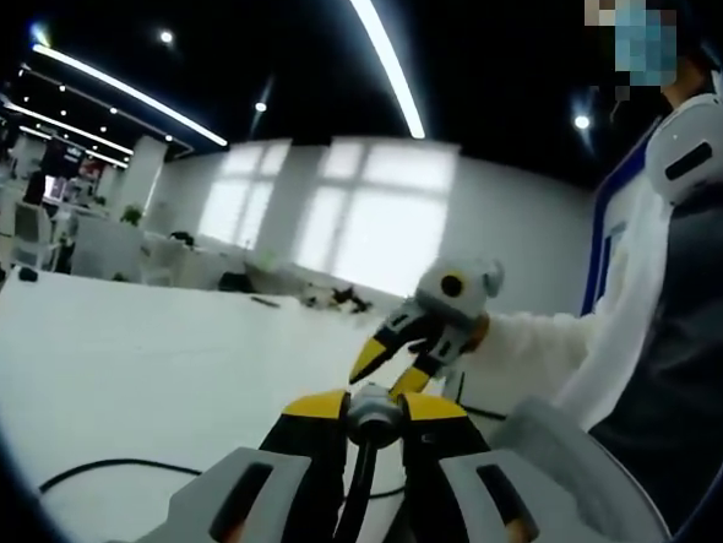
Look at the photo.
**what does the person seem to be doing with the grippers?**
handling a cable

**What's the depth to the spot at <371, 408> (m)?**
about 0.09 metres

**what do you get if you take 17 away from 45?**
it's 28

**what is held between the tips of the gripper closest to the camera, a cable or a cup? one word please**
cable

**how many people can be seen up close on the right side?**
there is one person there.

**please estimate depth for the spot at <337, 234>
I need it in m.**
about 2.94 metres

